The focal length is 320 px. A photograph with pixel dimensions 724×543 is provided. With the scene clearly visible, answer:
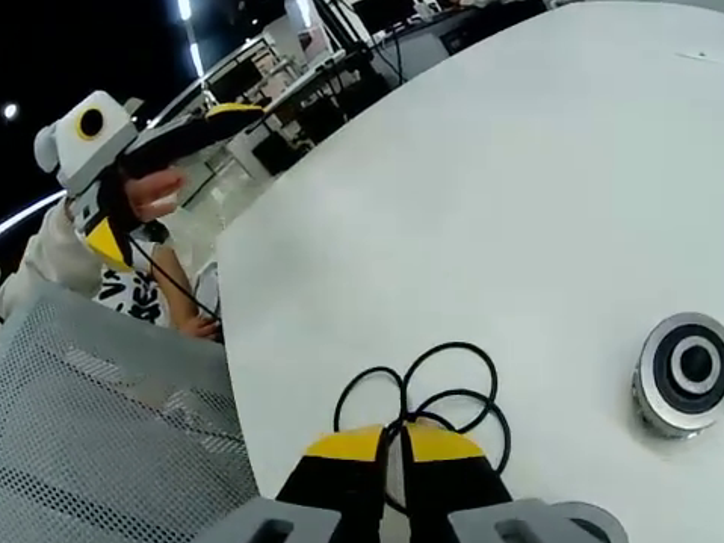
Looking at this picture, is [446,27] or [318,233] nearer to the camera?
[318,233]

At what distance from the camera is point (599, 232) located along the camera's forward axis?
0.411 feet

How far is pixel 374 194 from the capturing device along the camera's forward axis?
27.7cm

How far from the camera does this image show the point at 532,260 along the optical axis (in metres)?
0.140

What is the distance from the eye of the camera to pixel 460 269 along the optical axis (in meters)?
0.164

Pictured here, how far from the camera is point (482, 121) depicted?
0.866 ft

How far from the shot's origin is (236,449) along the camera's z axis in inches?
6.86

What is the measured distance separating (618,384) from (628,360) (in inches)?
0.41

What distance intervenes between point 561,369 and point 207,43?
5328mm

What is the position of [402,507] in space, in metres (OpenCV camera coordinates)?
(0.014, 0.092, 0.099)

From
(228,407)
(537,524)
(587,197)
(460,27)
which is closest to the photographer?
(537,524)

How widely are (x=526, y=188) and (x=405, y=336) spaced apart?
0.117m

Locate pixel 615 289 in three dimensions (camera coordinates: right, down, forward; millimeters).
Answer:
(107, 8, 104)

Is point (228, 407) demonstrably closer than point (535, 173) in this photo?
No

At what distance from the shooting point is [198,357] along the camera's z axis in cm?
24.0

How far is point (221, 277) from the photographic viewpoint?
36.6 centimetres

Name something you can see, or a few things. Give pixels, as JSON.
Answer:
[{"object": "rings", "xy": [414, 390]}, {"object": "wheel", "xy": [686, 374]}]

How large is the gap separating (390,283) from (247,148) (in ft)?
12.466
